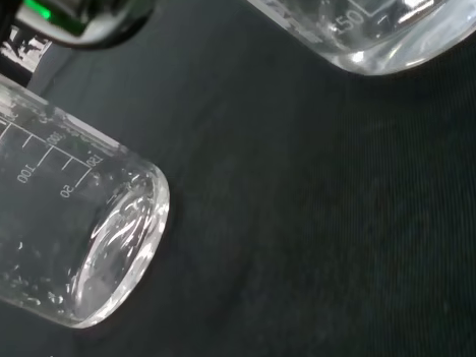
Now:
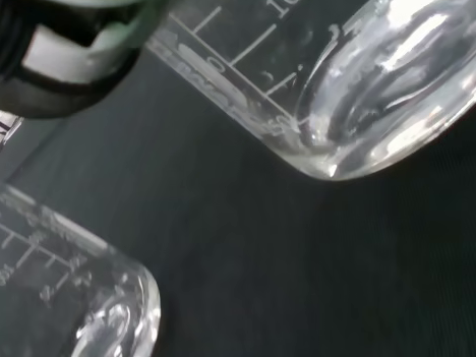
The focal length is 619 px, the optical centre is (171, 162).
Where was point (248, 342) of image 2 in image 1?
[241, 228]
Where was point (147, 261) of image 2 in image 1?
[160, 160]
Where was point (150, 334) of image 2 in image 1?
[158, 225]
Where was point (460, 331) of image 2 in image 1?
[417, 206]
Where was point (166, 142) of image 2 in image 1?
[182, 50]
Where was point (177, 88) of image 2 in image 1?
out of view
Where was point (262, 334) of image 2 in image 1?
[253, 220]
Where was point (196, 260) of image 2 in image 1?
[203, 159]
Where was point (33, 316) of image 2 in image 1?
[52, 210]
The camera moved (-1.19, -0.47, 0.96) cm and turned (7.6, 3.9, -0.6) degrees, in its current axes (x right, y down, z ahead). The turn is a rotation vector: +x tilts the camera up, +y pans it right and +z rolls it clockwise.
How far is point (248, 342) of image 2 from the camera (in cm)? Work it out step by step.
Same point in image 1: (241, 228)
Lens distortion: small
With the camera's turn undone = (241, 228) rotated by (-7.6, -3.9, 0.6) degrees = (199, 313)
Parallax in x = 199 - 248 = -49 px
Pixels from centre = 199 - 171 = 28 px
Depth = (focal length * move right - pixels from centre * move ahead) / parallax = (619 * (-1.19) - 28 * 0.96) / (-49) = (-736.61 - 26.88) / (-49) = -763.49 / (-49) = 15.6 cm
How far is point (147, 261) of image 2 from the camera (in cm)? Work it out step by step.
Same point in image 1: (160, 160)
Lens distortion: small
With the camera's turn undone = (160, 160) rotated by (-7.6, -3.9, 0.6) degrees = (117, 242)
Parallax in x = 117 - 147 = -30 px
Pixels from centre = 117 - 171 = -54 px
Depth = (focal length * move right - pixels from centre * move ahead) / parallax = (619 * (-1.19) - (-54) * 0.96) / (-30) = (-736.61 - (-51.84)) / (-30) = -684.77 / (-30) = 22.8 cm
